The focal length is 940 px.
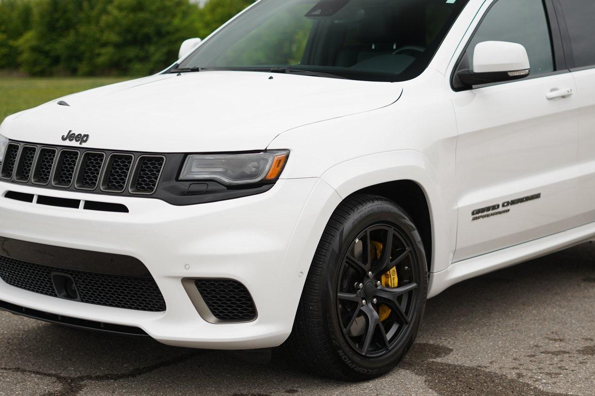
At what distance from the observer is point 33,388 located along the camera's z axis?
4.14 m

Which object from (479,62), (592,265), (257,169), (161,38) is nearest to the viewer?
(257,169)

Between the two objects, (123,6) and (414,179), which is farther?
(123,6)

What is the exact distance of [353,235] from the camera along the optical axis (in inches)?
156

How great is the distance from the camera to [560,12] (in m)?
5.40

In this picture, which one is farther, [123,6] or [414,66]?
[123,6]

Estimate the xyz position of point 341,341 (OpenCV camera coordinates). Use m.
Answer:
(0.19, 0.61, 3.98)

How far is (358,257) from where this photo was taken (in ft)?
13.5

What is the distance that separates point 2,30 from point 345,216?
77.8 metres

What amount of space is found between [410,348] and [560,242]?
139 cm

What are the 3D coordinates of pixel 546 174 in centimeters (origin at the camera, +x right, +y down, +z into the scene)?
(135, -13, 505)

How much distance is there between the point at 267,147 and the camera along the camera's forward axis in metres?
3.73

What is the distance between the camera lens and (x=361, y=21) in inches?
202

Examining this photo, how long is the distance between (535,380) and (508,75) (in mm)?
1472

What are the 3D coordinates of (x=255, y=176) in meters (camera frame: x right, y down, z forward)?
(-0.16, -0.08, 3.72)

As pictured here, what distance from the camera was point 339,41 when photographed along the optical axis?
5.14 m

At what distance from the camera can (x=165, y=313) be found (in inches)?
150

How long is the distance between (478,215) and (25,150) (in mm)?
2165

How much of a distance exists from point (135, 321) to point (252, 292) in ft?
1.65

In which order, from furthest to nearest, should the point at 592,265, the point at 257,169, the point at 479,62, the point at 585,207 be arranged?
the point at 592,265, the point at 585,207, the point at 479,62, the point at 257,169

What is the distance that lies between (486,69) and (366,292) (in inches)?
48.2

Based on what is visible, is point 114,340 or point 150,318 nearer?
point 150,318

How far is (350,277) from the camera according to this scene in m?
4.09
